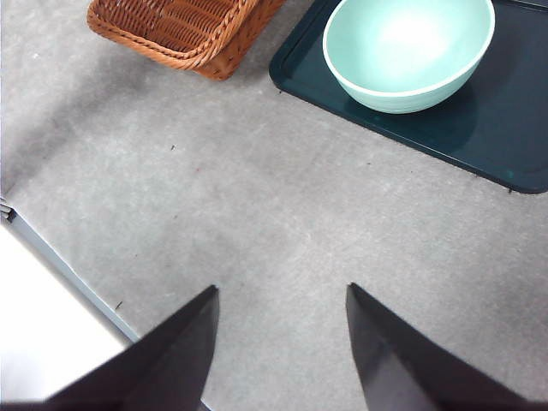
How far forward is the bowl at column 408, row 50, measured from the fingertips along where the gripper points? A rough figure will do. Don't use digits.
twenty-six centimetres
does the tray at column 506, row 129 fall within 50 centimetres of gripper tips
yes
gripper has to go left to reach the bowl?
no
in my own camera frame should I move up or down so I'm pointing straight at the bowl
up
